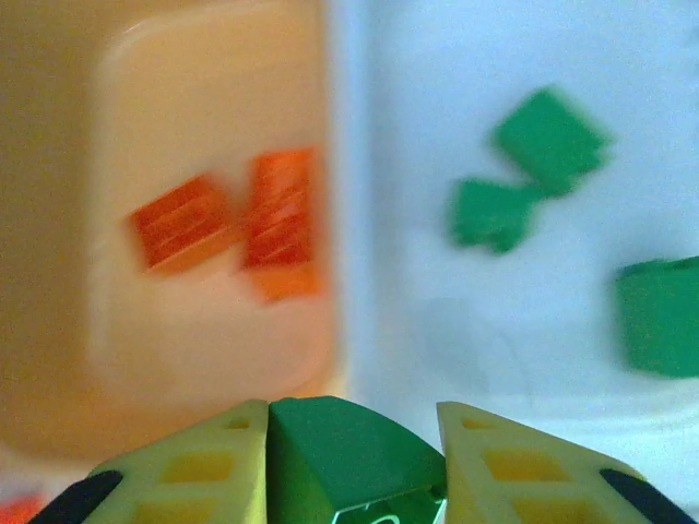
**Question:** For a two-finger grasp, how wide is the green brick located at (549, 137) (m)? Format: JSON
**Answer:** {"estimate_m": 0.040}

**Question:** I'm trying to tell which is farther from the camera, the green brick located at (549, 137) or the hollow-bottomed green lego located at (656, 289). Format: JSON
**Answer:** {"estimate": "green brick"}

